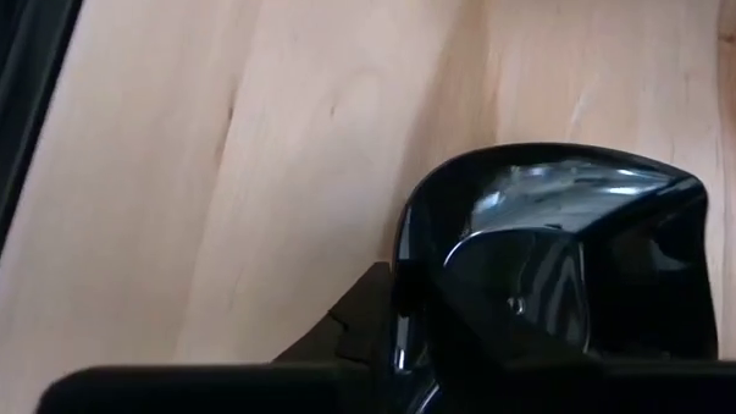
Question: The plate seen at (x=549, y=244) is how far from the camera (cm)?
Answer: 10.8

Question: does point (x=679, y=183) exceed 20 centimetres in distance from the camera
Write 1 for yes and 0 for no.
Answer: 0

Question: Point (x=702, y=211) is further than point (x=108, y=390) by how much (cm)?
Answer: 7.3

Question: Camera-to-point (x=212, y=275) range (cm)?
Answer: 10.7

Question: Which is nearer to the camera, would you say: point (x=501, y=315) or point (x=706, y=266)?
Answer: point (x=501, y=315)

Question: How far into the scene is point (x=324, y=147), counting from the camera (cm)?
Answer: 11.5

Question: How far is point (x=212, y=275) to the plate seen at (x=549, y=244) (cm)?
Answer: 9.2

Question: Find the real distance, not the image one, between point (x=706, y=266) and point (x=108, y=390). Answer in cm.
Answer: 13.6

